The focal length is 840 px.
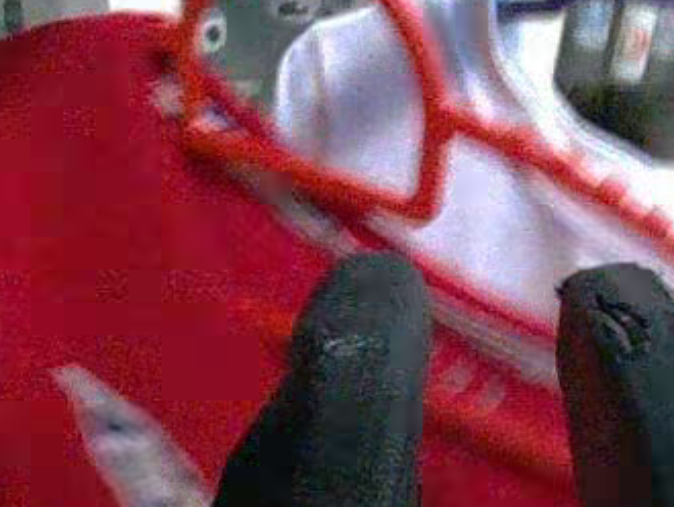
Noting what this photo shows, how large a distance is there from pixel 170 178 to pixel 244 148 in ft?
0.08

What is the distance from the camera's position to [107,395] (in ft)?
0.86

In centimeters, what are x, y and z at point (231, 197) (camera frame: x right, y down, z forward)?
(-2.8, -1.6, 23.2)

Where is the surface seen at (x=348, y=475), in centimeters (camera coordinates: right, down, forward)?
(0.1, 1.7, 6.4)

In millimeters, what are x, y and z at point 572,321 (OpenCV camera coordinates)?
(26, 7, 88)

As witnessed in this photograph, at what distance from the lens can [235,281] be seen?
0.23 meters

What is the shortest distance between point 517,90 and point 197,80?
0.303ft

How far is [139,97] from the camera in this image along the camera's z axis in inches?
9.06

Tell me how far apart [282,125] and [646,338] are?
0.23 meters

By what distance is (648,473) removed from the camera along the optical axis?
0.06m

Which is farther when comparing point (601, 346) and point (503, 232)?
point (503, 232)

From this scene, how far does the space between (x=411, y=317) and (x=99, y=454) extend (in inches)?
8.43

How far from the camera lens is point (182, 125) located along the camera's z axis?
0.23m

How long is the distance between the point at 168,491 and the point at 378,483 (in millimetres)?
218

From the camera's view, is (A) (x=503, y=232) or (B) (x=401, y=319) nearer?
(B) (x=401, y=319)

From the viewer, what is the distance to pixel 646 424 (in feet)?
0.21

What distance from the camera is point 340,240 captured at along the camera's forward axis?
225 mm

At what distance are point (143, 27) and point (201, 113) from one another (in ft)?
0.10

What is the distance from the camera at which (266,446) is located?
0.07 m

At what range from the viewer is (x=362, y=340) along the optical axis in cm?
7.6
